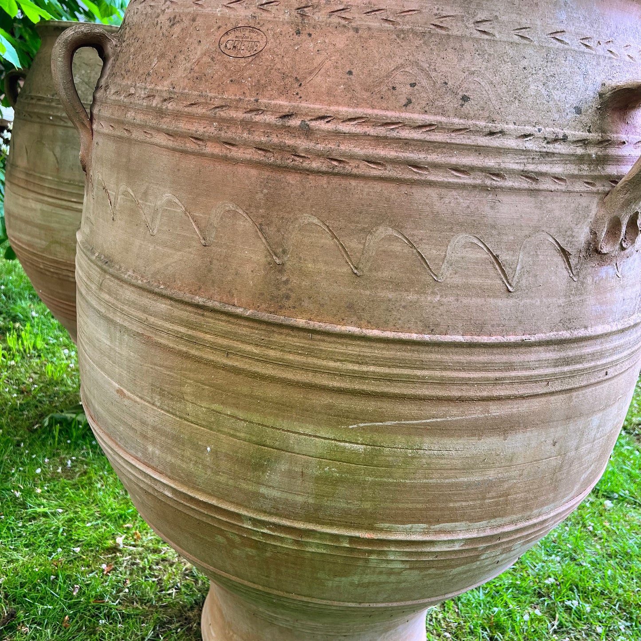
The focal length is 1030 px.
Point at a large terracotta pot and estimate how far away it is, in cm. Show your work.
Position in the image: (48, 174)
Endpoints: (50, 20), (71, 336)
Size in the image = √((71 − 50)² + (336 − 20)²) = 317 px
Real size ≈ 63.1 cm
Distance from the camera = focal length × real size / size in the image = 1030 × 63.1 / 317 = 205.0 cm
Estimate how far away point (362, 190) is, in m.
1.177
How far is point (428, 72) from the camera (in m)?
1.175
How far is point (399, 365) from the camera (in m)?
1.206
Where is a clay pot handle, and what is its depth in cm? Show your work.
Position in the image: (67, 76)
Endpoints: (82, 22), (84, 171)
Size in the image = √((84 − 82)² + (171 − 22)²) = 149 px
Real size ≈ 20.7 cm
Distance from the camera = focal length × real size / size in the image = 1030 × 20.7 / 149 = 143.1 cm
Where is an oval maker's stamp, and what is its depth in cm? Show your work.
Position in the image: (242, 41)
Endpoints: (218, 45), (266, 38)
Size in the image = √((266 − 218)² + (45 − 38)²) = 49 px
Real size ≈ 5.8 cm
Distance from the camera = focal length × real size / size in the image = 1030 × 5.8 / 49 = 121.9 cm
